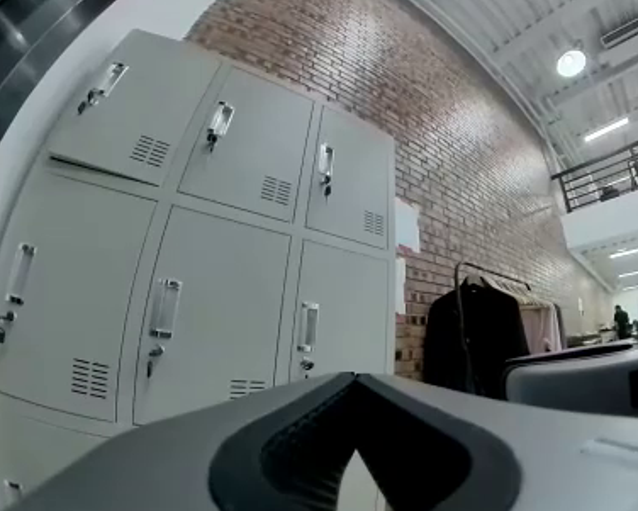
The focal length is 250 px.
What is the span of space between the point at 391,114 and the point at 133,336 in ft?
5.89

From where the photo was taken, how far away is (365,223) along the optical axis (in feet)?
2.29

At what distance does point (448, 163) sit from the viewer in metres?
1.75

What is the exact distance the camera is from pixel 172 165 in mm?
498

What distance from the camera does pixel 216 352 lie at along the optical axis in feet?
1.52

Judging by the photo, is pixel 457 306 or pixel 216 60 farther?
pixel 457 306

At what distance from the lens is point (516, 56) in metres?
3.05

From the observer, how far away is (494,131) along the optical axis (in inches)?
97.74

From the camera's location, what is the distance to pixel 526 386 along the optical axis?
105 mm

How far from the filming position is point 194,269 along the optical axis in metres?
0.48

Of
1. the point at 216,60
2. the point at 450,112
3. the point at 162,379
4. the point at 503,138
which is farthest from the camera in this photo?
the point at 503,138

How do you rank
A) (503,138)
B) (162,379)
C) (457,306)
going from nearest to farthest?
(162,379) → (457,306) → (503,138)

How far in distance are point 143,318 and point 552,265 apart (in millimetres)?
3899

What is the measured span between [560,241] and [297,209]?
441.5 cm

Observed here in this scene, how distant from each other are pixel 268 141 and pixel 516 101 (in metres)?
5.63

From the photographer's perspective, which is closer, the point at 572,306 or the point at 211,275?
the point at 211,275

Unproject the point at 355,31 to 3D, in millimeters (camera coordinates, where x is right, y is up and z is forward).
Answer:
(256, 1826, 1658)

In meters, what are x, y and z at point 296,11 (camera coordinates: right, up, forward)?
(-0.209, 1.748, 1.412)

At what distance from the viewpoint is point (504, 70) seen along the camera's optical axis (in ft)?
10.87

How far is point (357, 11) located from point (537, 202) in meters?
3.15

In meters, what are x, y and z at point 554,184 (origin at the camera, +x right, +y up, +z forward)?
(4.267, 1.297, 3.474)

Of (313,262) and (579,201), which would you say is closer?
(313,262)

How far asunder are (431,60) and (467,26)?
2077 mm
